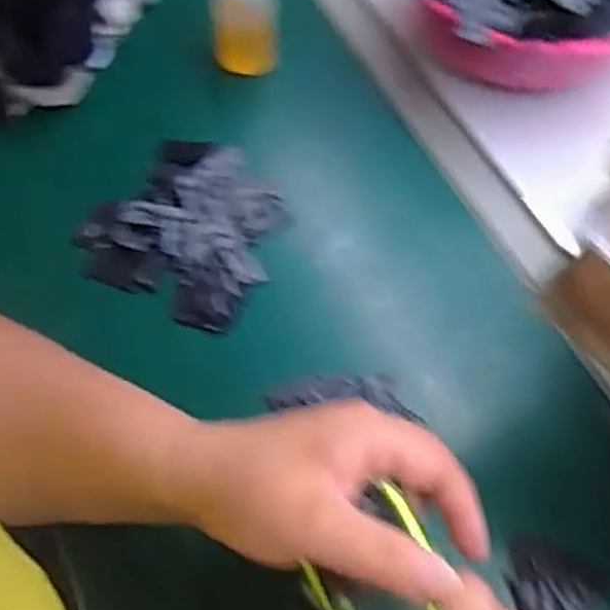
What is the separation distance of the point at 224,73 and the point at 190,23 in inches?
1.95

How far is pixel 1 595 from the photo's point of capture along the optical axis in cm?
31.9

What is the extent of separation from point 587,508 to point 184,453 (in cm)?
25.6

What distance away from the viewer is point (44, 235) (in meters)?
0.658

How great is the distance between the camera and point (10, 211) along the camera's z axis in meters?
0.640

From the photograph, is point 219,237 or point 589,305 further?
point 219,237

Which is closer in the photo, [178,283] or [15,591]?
[15,591]

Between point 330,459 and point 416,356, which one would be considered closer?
point 330,459

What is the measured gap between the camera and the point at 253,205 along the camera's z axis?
521 millimetres

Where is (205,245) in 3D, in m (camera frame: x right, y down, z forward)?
(-0.061, -0.037, 0.503)

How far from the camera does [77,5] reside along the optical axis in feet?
1.881

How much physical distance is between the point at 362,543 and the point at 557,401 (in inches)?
8.02

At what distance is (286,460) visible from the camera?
34.3cm

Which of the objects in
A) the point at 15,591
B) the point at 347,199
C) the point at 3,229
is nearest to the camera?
the point at 15,591

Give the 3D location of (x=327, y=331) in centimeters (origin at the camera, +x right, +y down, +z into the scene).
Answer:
(1.4, 1.7, 51.8)

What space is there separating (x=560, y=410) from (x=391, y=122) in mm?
212

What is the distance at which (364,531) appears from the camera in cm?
32.2

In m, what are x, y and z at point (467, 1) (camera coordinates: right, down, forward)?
(0.097, -0.181, 0.478)

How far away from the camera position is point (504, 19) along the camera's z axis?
0.481 metres

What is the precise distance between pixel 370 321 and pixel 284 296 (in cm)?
5.6

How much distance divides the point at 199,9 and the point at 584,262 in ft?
1.258

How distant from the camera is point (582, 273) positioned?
1.093 ft

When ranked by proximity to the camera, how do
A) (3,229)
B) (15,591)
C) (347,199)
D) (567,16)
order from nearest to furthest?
(15,591) < (567,16) < (347,199) < (3,229)
